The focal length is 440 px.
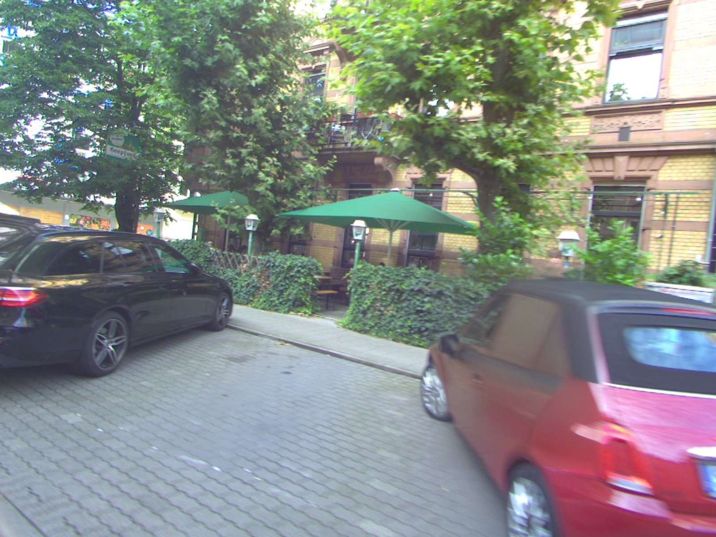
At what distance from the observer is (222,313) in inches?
297

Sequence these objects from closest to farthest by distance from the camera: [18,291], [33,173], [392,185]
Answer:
1. [18,291]
2. [392,185]
3. [33,173]

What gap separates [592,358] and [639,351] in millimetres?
216

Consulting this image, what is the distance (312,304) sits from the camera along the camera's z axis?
987 centimetres

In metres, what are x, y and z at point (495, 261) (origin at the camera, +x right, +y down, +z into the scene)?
(2.21, -0.11, 7.03)

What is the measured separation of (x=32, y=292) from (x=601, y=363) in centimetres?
450

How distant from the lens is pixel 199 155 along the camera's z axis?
52.1 ft

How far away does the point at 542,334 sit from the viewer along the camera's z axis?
2.57 meters

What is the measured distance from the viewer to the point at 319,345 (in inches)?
271

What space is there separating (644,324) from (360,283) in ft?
22.1

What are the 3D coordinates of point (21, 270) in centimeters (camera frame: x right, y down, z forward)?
(-290, 1, 392)

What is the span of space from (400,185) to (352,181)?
1.80 metres

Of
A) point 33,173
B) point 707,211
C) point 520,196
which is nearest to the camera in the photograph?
point 520,196

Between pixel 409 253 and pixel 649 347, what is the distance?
1072 centimetres

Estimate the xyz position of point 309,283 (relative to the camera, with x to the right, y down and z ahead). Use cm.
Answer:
(-108, 33, 983)

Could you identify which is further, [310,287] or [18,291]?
[310,287]

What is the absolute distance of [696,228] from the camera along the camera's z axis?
8908mm

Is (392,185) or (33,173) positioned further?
(33,173)

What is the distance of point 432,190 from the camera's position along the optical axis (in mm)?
11215

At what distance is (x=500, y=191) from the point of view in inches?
328

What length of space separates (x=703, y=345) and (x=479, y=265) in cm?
438

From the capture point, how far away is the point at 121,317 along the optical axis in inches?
193

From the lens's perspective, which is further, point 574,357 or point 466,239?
point 466,239
